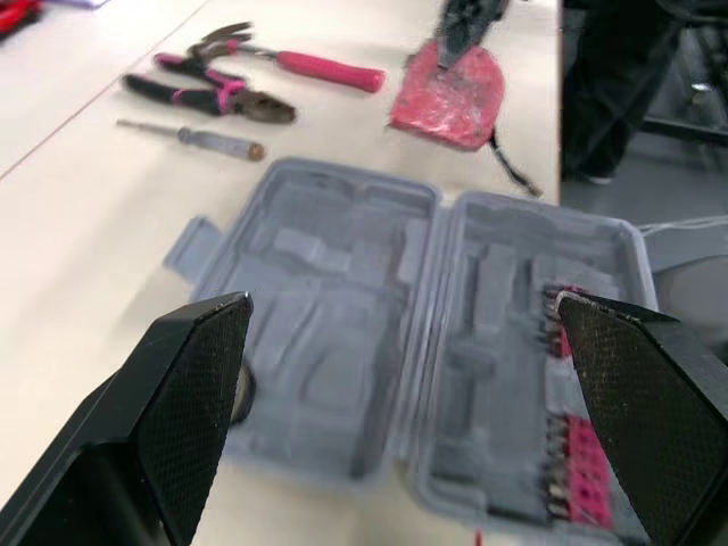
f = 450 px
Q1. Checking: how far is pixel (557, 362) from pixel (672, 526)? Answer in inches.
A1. Approx. 6.7 in

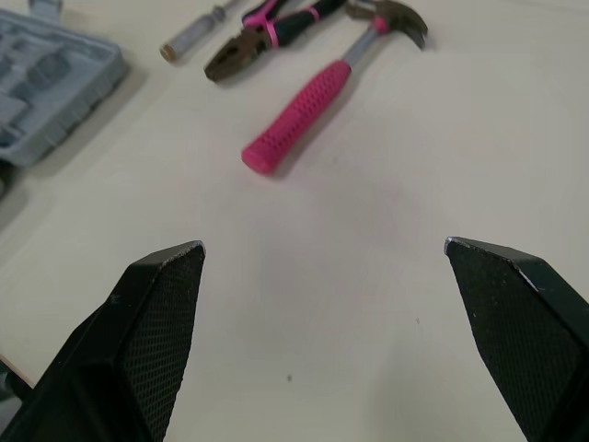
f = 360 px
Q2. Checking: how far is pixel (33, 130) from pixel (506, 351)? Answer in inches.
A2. Approx. 11.2 in

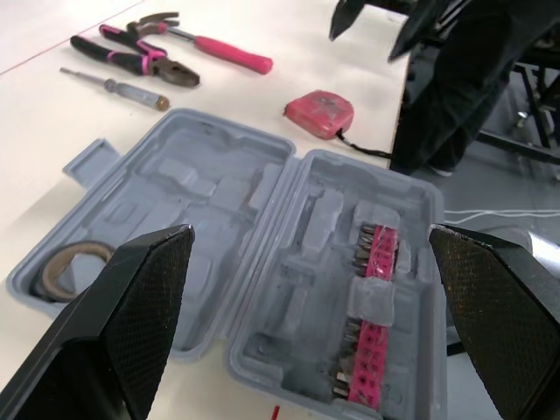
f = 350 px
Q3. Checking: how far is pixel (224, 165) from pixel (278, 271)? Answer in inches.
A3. Approx. 4.3 in

